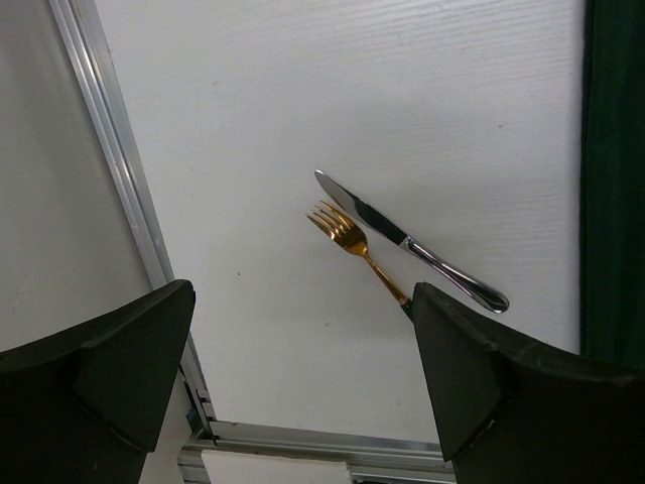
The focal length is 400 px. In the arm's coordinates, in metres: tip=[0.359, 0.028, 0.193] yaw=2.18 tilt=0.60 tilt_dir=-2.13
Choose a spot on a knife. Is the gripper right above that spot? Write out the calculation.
Knife: at (357, 207)
Where the gripper would land: (369, 192)
Error right in the image ~ -0.009 m
Error up in the image ~ -0.012 m
Image right, in the arm's axes = (cos(yaw), sin(yaw)) = (cos(2.18), sin(2.18)) = (-0.572, 0.820)
Image up, in the arm's axes = (-sin(yaw), cos(yaw)) = (-0.820, -0.572)
Move = error right * image right + error up * image up = -0.009 * (-0.572, 0.820) + (-0.012) * (-0.820, -0.572) = (0.015, -0.001) m
New position = tip + move = (0.359, 0.028) + (0.015, -0.001) = (0.374, 0.027) m
Length of the move = sqrt(0.015**2 + (-0.001)**2) = 0.015 m
Lined up (within 0.02 m)? 0.015 < 0.02, so yes
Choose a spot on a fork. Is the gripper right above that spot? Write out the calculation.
Fork: at (339, 227)
Where the gripper would land: (369, 192)
Error right in the image ~ -0.024 m
Error up in the image ~ -0.031 m
Image right, in the arm's axes = (cos(yaw), sin(yaw)) = (cos(2.18), sin(2.18)) = (-0.572, 0.820)
Image up, in the arm's axes = (-sin(yaw), cos(yaw)) = (-0.820, -0.572)
Move = error right * image right + error up * image up = -0.024 * (-0.572, 0.820) + (-0.031) * (-0.820, -0.572) = (0.039, -0.002) m
New position = tip + move = (0.359, 0.028) + (0.039, -0.002) = (0.398, 0.026) m
Length of the move = sqrt(0.039**2 + (-0.002)**2) = 0.039 m
Lined up (within 0.02 m)? 0.039 >= 0.02, so no
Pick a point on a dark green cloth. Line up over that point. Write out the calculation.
Dark green cloth: at (612, 197)
Where the gripper would land: (369, 192)
Error right in the image ~ 0.161 m
Error up in the image ~ 0.009 m
Image right, in the arm's axes = (cos(yaw), sin(yaw)) = (cos(2.18), sin(2.18)) = (-0.572, 0.820)
Image up, in the arm's axes = (-sin(yaw), cos(yaw)) = (-0.820, -0.572)
Move = error right * image right + error up * image up = 0.161 * (-0.572, 0.820) + 0.009 * (-0.820, -0.572) = (-0.099, 0.127) m
New position = tip + move = (0.359, 0.028) + (-0.099, 0.127) = (0.260, 0.155) m
Length of the move = sqrt((-0.099)**2 + 0.127**2) = 0.161 m
Lined up to begin with (within 0.02 m)? 0.161 >= 0.02, so no
